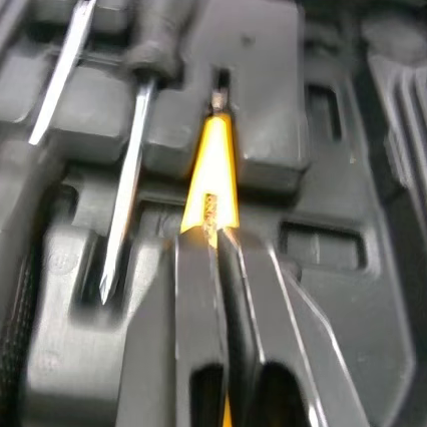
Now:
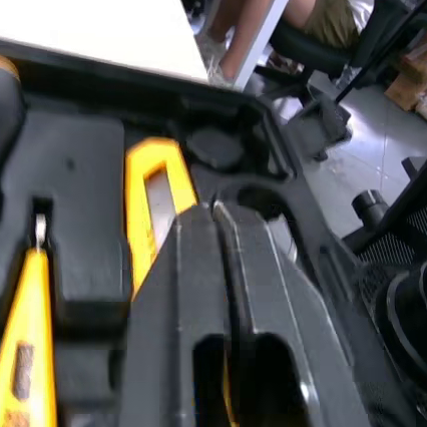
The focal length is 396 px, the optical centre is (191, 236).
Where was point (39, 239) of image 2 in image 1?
[219, 104]
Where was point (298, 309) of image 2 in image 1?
on the gripper
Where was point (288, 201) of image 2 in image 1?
out of view
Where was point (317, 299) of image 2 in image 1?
on the gripper
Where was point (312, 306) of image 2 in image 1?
on the gripper
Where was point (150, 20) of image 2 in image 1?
out of view
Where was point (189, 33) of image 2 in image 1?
out of view
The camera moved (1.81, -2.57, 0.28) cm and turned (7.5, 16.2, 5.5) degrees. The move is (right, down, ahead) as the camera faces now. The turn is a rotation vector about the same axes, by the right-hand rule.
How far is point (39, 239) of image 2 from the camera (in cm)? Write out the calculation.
In image 1: (219, 104)
Lens distortion: small
Without the rotation = (219, 104) rotated by (-7.5, -16.2, -5.5) degrees = (96, 161)
Disparity in y = 161 - 239 = -78 px
Pixels from centre = 161 - 236 = -75 px
Depth = (focal length * move down - pixels from centre * move ahead) / disparity = (396 * (-2.57) - (-75) * 0.28) / (-78) = (-1017.72 - (-21)) / (-78) = -996.72 / (-78) = 12.8 cm
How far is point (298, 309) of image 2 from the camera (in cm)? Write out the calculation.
In image 1: it moves with the camera, so can't triangulate
Depth ≈ 6.1 cm
